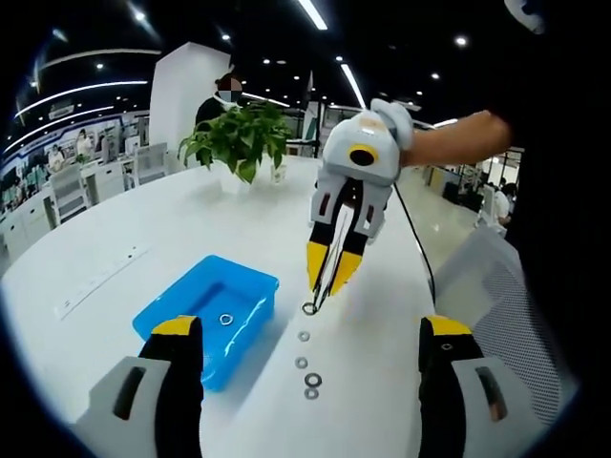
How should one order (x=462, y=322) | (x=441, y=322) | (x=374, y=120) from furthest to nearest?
(x=462, y=322) > (x=374, y=120) > (x=441, y=322)

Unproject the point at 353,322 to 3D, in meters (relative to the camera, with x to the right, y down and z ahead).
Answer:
(0.063, 0.133, 0.261)

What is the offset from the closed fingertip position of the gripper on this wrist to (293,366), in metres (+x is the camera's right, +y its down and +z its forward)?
(-0.022, 0.101, 0.078)

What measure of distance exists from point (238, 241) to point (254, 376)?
294 mm

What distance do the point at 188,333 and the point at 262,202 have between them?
59.2 centimetres

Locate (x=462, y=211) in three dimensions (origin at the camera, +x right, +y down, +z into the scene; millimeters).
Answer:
(3680, -438, 3812)

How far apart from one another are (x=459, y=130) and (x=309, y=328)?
1.219 feet

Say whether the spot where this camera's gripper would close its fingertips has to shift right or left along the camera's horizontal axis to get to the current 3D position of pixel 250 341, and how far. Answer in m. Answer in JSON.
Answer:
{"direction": "left", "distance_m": 0.074}

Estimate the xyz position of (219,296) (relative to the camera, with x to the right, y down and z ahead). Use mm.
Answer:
(-137, 101, 273)

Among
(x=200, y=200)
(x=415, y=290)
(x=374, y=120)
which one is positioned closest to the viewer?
(x=374, y=120)

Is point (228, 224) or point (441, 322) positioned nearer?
point (441, 322)

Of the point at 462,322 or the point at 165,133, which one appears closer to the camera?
the point at 462,322

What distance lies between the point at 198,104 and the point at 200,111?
1979mm

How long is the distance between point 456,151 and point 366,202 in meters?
0.19

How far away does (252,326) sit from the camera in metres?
0.20

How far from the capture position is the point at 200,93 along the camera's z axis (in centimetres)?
244.1

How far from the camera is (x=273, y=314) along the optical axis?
264mm

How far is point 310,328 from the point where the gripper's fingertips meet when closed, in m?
0.15

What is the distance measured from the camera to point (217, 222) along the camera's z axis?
0.48 metres

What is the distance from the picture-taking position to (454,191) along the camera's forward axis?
13.386ft

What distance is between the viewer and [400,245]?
47.5 centimetres

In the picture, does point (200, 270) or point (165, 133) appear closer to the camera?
point (200, 270)

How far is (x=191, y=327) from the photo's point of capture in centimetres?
8.1

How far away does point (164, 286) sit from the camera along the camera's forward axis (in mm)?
265

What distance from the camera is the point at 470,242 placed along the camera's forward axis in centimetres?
29.2

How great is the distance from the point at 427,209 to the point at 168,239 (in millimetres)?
4093

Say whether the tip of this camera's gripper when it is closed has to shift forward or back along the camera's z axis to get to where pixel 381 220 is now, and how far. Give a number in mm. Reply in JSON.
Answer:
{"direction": "forward", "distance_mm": 87}
